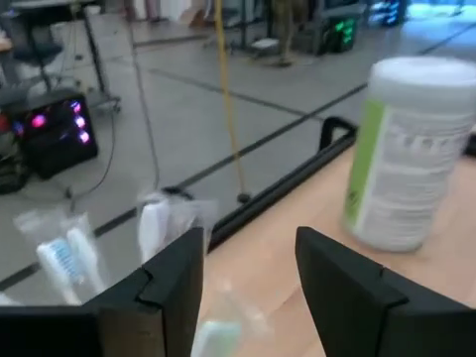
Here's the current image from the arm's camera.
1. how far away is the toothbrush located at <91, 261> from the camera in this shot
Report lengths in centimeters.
Maybe 20.1 cm.
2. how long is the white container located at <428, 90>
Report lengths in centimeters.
Estimated 22.3 cm.
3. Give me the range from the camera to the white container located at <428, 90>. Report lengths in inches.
11.5 in or so.
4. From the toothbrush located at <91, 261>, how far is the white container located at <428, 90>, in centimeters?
Just about 31.7 cm.
